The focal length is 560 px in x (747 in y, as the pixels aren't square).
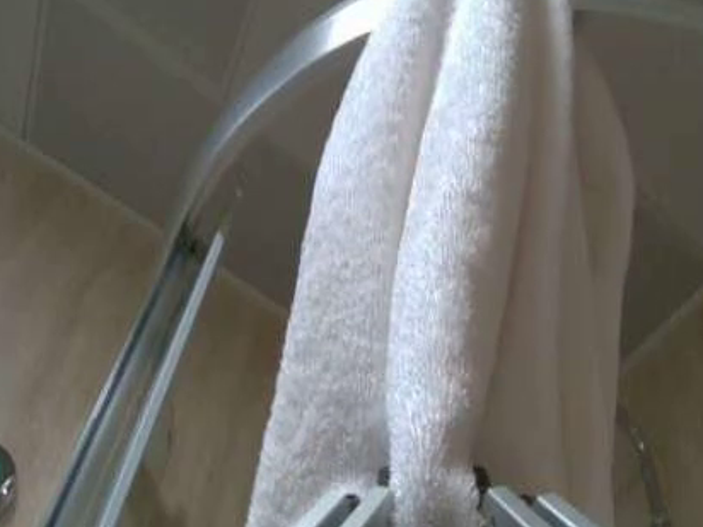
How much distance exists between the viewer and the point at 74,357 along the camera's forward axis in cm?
91.5

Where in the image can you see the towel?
[449,222]

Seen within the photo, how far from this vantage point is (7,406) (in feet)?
2.742

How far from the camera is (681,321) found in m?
0.961

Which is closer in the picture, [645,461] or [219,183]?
[219,183]

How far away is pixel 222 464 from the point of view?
3.102ft

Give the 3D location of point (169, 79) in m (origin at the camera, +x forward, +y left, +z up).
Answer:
(0.954, 0.290, 0.223)

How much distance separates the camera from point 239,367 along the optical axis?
1.052 metres

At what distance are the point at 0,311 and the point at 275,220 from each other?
43.5 centimetres

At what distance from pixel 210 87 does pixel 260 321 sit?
0.345 metres

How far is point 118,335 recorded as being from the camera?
971 mm

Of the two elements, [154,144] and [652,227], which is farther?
[154,144]

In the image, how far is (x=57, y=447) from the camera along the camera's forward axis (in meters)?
0.837

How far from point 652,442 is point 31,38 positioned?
1.158 m

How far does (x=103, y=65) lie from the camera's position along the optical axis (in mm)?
965

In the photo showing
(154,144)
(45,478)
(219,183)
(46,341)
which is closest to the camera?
(219,183)

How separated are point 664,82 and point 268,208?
0.664 m

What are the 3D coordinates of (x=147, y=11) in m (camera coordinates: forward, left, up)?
(0.907, 0.308, 0.289)
